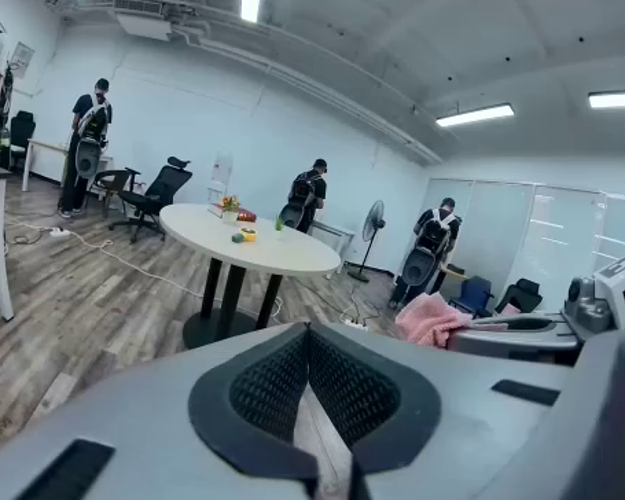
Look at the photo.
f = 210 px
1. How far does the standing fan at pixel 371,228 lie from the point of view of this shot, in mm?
3832 mm
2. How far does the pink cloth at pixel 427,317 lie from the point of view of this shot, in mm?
172 mm
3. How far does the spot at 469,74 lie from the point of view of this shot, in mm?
2254 mm
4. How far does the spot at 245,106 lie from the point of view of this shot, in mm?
2961 mm
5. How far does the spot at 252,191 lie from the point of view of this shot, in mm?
3414 mm
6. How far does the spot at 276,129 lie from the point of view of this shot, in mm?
3259 mm
